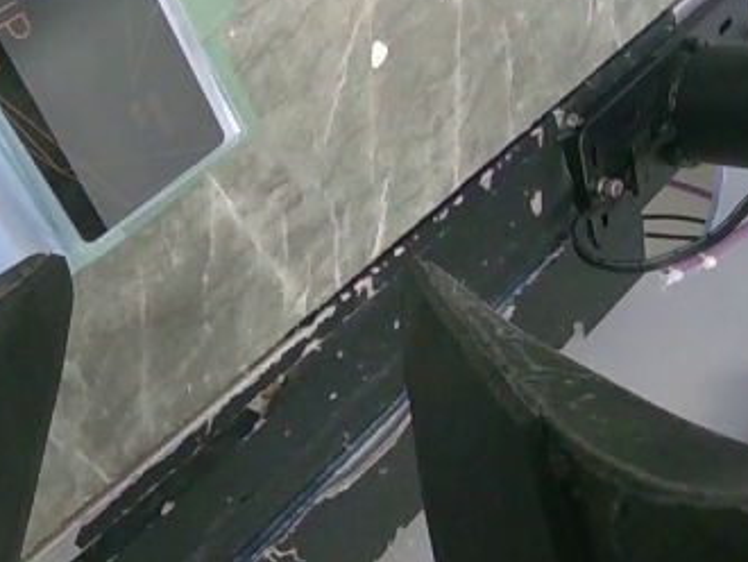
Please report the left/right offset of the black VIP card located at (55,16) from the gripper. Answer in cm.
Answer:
left by 5.8 centimetres
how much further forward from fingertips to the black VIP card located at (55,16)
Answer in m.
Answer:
0.099 metres
